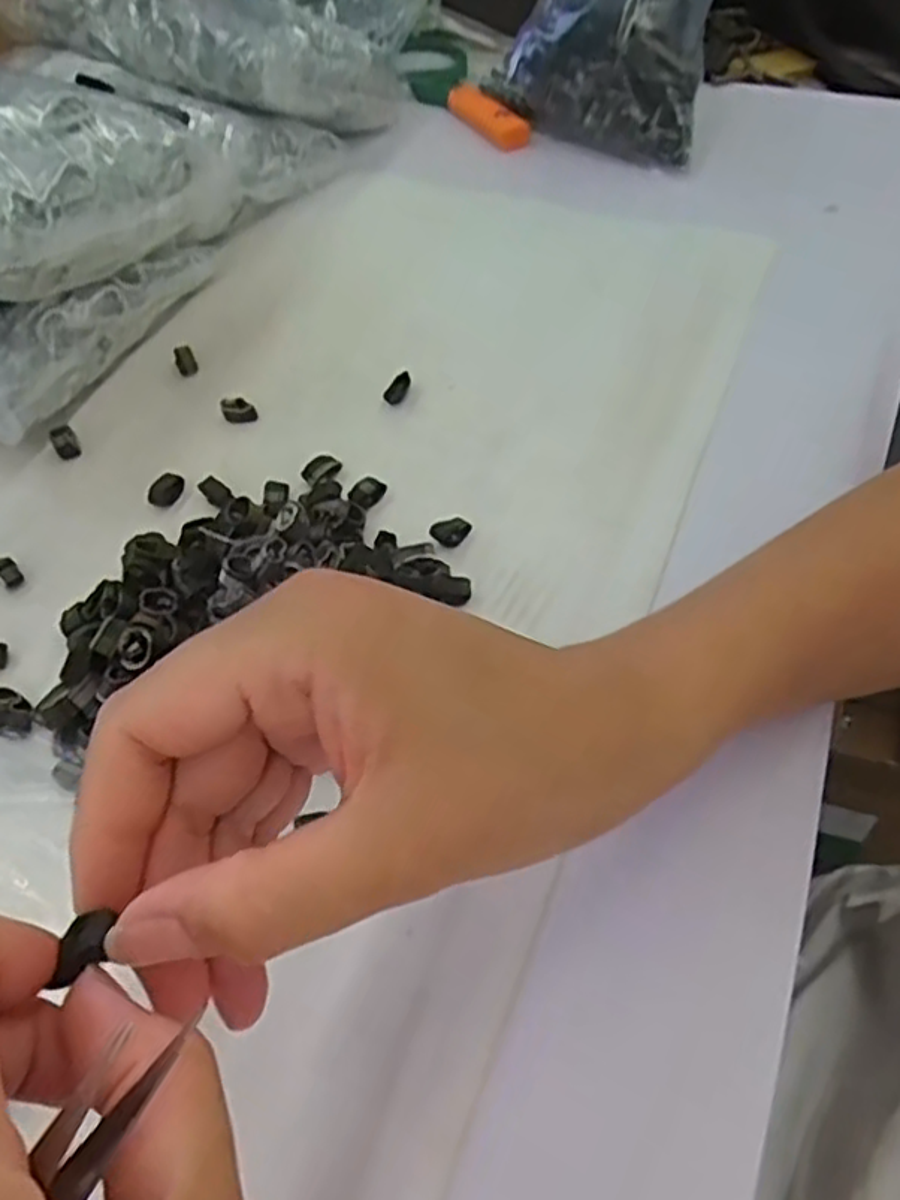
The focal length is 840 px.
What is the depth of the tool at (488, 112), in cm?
62.4
